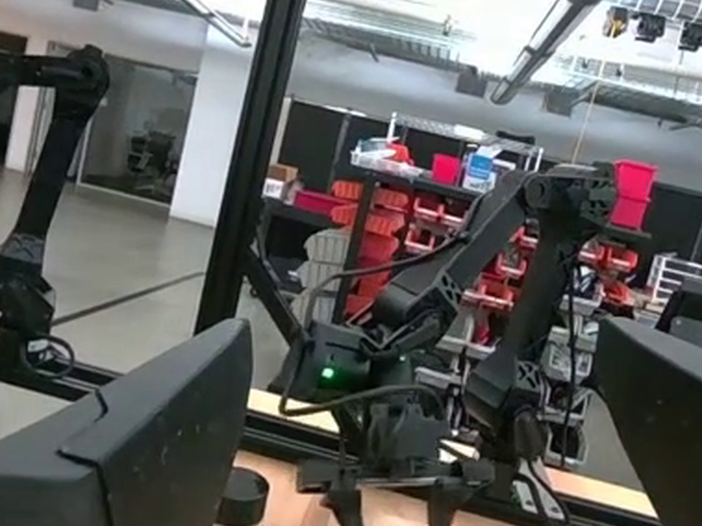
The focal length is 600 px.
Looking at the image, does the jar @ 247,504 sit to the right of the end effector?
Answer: no
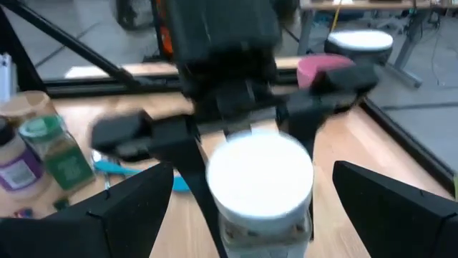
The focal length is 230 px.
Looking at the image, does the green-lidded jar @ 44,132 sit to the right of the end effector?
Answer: no
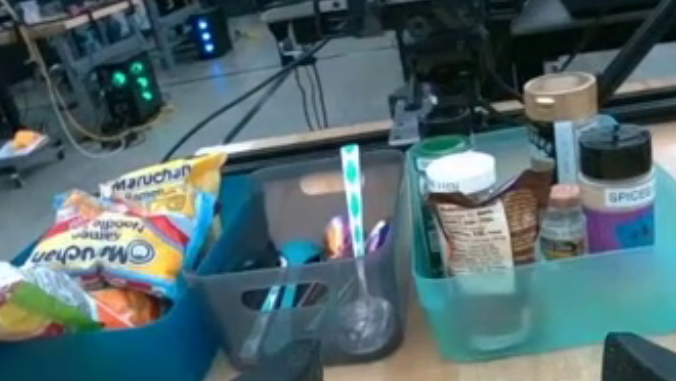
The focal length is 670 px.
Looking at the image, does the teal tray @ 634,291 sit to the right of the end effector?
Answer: yes
